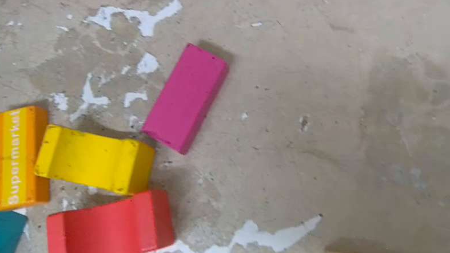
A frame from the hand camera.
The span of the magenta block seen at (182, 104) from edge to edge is 31 millimeters.
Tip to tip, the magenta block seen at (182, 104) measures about 59 millimeters.
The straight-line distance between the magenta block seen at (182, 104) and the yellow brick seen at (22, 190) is 109 millimeters.
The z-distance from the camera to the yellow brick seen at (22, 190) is 235 millimeters.
